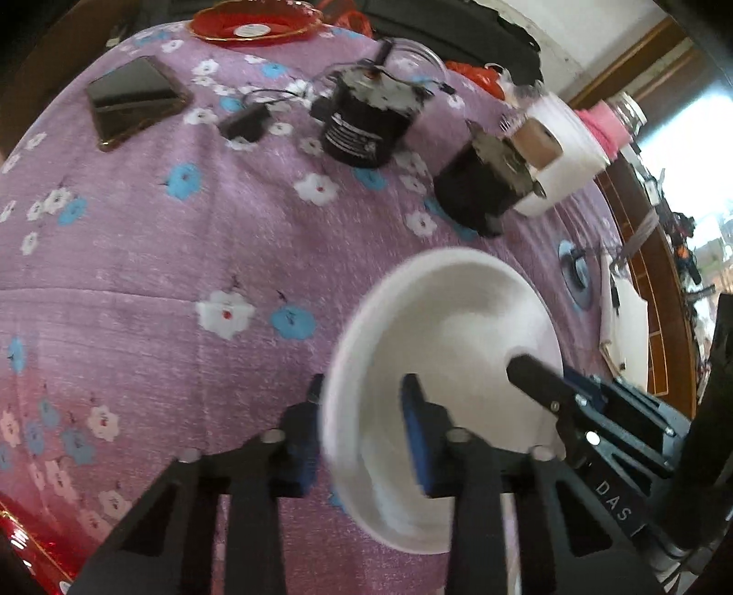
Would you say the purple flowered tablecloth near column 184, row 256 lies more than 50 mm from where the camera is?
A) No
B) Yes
B
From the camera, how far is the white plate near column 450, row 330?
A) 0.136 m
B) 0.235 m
A
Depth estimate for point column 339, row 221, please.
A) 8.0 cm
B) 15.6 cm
B
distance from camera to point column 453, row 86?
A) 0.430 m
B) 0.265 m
B
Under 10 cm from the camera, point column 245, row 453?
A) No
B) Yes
B
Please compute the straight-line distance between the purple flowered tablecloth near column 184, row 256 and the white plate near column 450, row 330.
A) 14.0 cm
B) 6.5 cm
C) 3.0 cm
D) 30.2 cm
A
